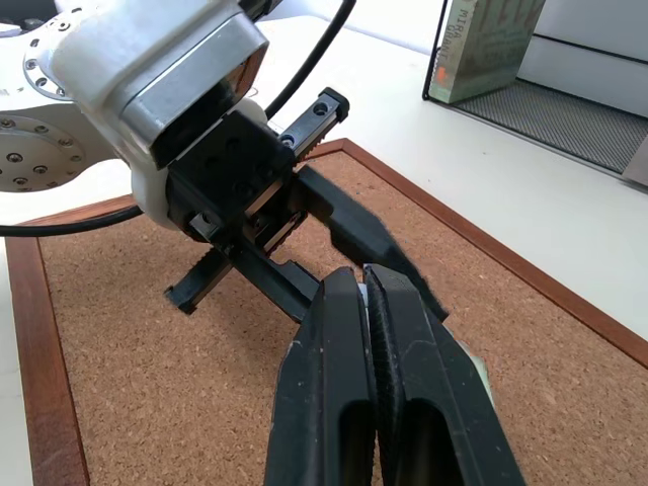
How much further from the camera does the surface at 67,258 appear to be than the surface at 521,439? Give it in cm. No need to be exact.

7 cm

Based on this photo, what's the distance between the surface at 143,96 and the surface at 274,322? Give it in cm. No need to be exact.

15 cm

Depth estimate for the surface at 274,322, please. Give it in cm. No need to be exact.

22 cm

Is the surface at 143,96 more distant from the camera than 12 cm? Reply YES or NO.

NO

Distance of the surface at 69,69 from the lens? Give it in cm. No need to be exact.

9 cm

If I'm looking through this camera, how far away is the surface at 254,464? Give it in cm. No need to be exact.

16 cm

